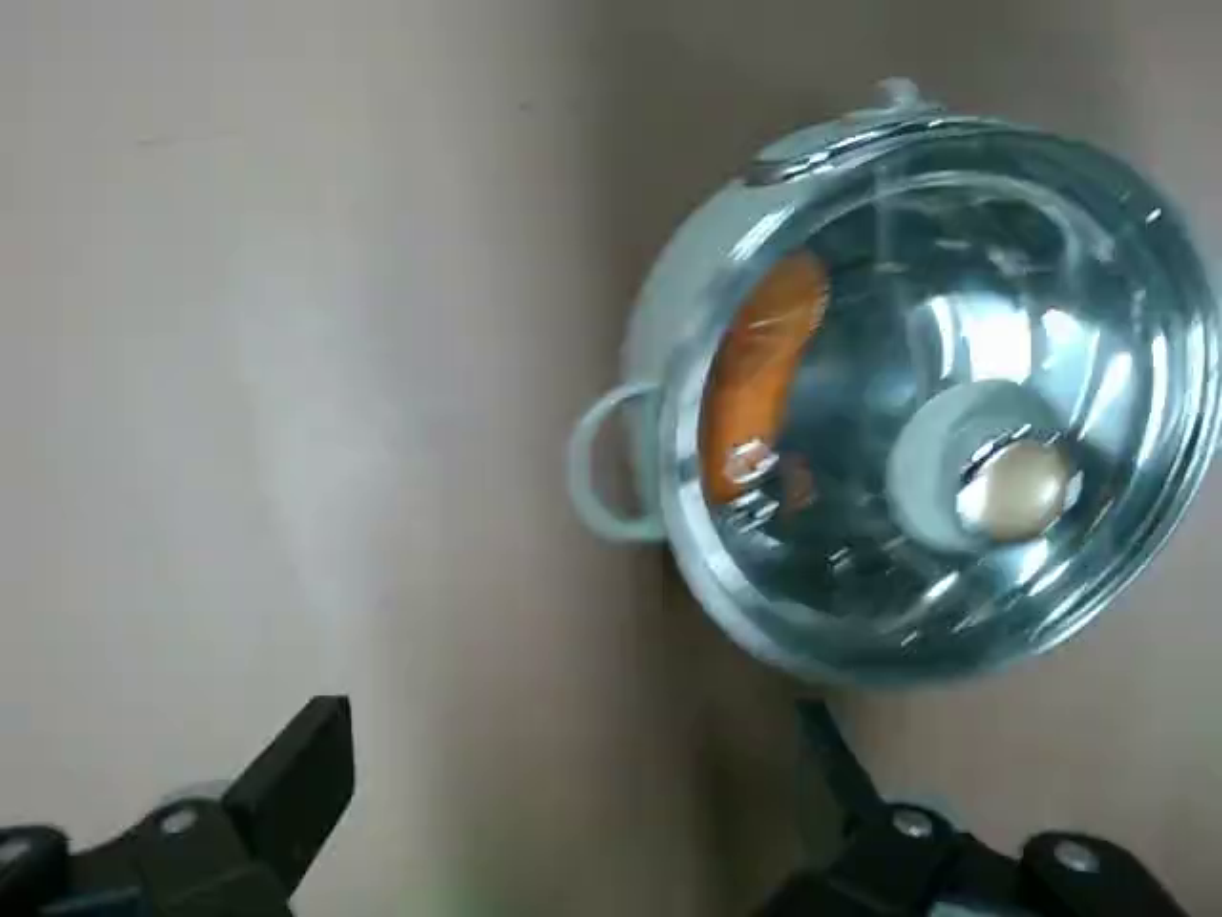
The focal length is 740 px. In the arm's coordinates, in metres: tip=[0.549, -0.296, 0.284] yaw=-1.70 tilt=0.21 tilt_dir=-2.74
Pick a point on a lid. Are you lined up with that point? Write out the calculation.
Lid: at (940, 409)
Going straight down, the gripper lands at: (554, 406)
Offset right in the image ~ 0.143 m
Offset up in the image ~ 0.032 m
Image right, in the arm's axes = (cos(yaw), sin(yaw)) = (cos(-1.70), sin(-1.70)) = (-0.129, -0.992)
Image up, in the arm's axes = (-sin(yaw), cos(yaw)) = (0.992, -0.129)
Move = offset right * image right + offset up * image up = 0.143 * (-0.129, -0.992) + 0.032 * (0.992, -0.129) = (0.013, -0.146) m
Target = tip + move = (0.549, -0.296) + (0.013, -0.146) = (0.562, -0.442) m
Distance to move = sqrt(0.013**2 + (-0.146)**2) = 0.147 m
Lined up (within 0.02 m)? 0.147 >= 0.02, so no
